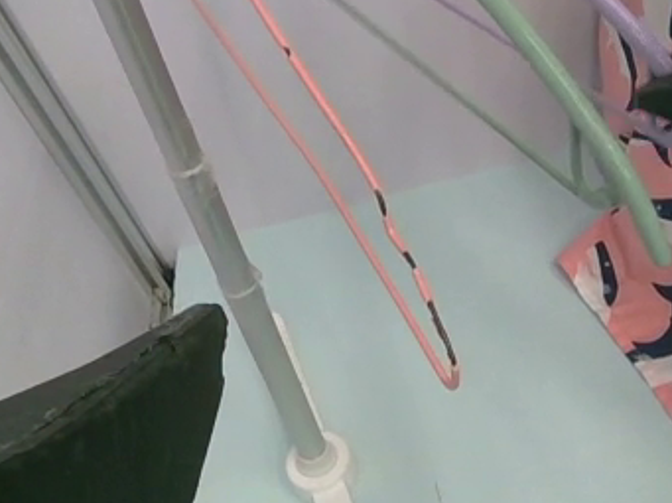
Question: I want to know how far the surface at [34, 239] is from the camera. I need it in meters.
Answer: 0.726

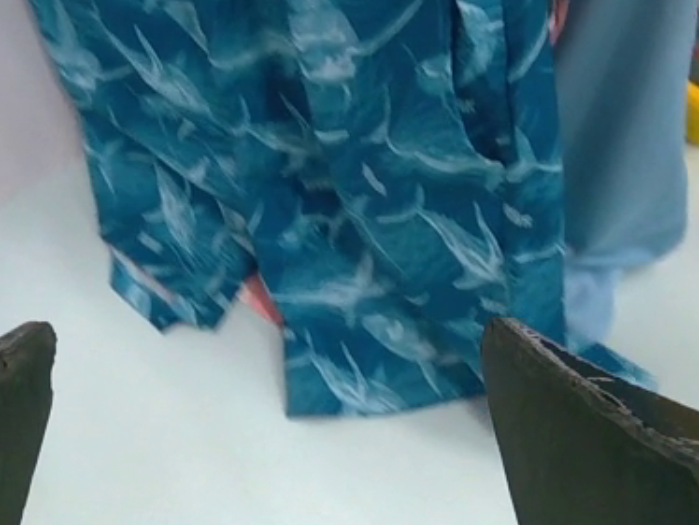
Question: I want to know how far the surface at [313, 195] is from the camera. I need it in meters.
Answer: 0.533

